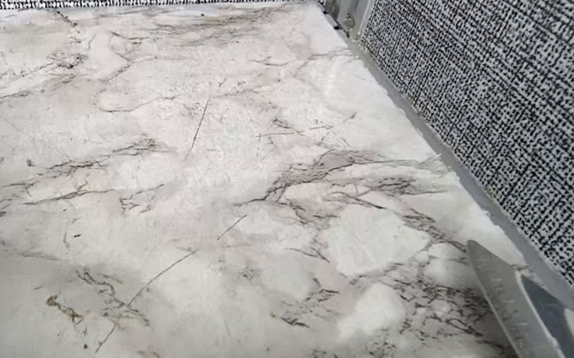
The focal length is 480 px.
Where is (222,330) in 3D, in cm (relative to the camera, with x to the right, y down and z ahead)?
(-2.9, 6.1, 20.5)

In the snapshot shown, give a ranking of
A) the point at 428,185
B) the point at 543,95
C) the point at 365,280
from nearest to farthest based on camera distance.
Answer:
1. the point at 365,280
2. the point at 428,185
3. the point at 543,95

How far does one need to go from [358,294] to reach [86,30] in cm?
27.3

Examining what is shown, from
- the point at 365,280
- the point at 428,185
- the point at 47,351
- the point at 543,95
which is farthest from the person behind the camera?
the point at 543,95

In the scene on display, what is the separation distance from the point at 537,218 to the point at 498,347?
0.148 m

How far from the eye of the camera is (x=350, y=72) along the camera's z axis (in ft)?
1.243

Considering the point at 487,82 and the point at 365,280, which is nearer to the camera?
the point at 365,280

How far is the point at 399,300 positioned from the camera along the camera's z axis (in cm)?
24.0

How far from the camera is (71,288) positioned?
7.81 inches

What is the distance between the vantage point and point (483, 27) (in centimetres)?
38.5

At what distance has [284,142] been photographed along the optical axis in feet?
0.996

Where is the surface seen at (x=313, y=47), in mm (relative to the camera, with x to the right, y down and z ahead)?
(16, -99, 397)

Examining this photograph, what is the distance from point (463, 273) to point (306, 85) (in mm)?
159

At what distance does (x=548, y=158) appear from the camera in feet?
1.142

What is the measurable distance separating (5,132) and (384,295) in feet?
0.736

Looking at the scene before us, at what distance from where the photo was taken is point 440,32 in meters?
0.422

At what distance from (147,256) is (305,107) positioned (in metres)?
0.160

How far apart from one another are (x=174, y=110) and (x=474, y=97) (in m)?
0.227

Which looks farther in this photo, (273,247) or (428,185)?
(428,185)

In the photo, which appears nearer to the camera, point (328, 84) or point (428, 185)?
point (428, 185)

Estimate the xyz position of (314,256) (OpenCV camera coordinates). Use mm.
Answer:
(11, 36, 246)

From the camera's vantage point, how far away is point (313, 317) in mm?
221

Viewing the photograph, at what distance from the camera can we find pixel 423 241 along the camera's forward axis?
0.271 m
